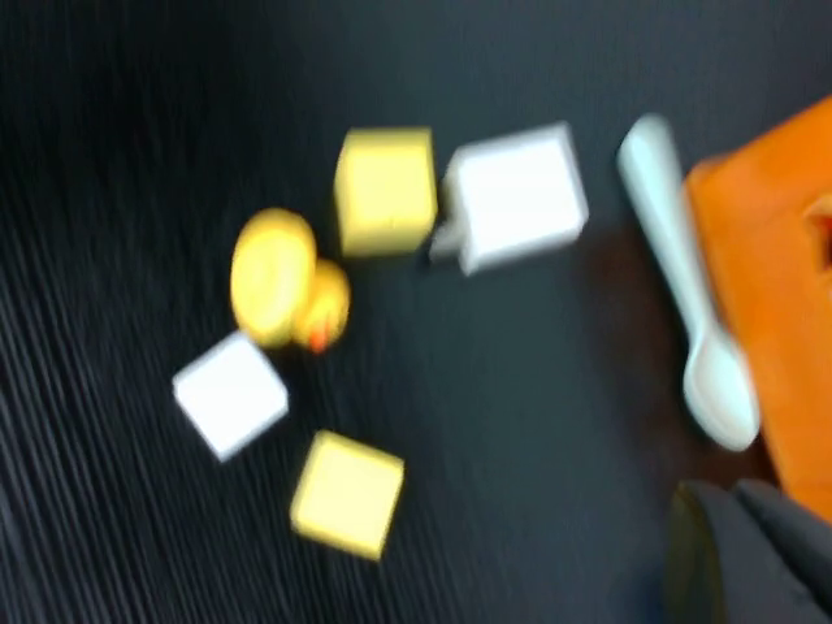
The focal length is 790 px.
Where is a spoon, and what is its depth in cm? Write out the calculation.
Pixel: (687, 313)
Endpoints: (640, 118), (735, 449)
Span in the image = √((735 - 640)² + (449 - 118)²) = 344 px
Actual span ≈ 18.0 cm
Depth = focal length · actual span / span in the image = 790 · 18.0 / 344 = 41.3 cm
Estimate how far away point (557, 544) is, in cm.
38.3
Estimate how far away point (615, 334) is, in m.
0.40
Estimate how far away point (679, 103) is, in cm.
42.0
